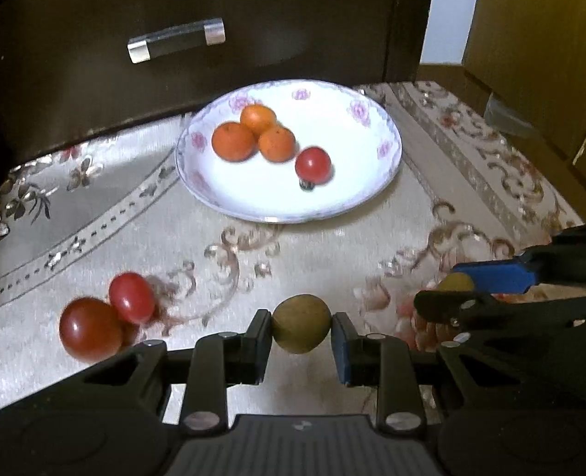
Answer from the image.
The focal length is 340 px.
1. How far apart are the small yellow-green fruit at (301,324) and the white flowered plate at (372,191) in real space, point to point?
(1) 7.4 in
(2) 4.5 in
(2)
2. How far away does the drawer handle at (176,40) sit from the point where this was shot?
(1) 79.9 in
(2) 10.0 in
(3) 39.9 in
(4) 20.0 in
(2)
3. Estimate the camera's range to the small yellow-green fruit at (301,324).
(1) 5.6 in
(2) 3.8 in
(1)
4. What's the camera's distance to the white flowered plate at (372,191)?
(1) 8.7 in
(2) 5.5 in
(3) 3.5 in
(1)
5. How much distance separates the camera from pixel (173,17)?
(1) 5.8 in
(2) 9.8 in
(2)
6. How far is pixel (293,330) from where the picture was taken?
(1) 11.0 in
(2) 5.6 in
(2)
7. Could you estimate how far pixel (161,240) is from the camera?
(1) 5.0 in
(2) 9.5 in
(2)
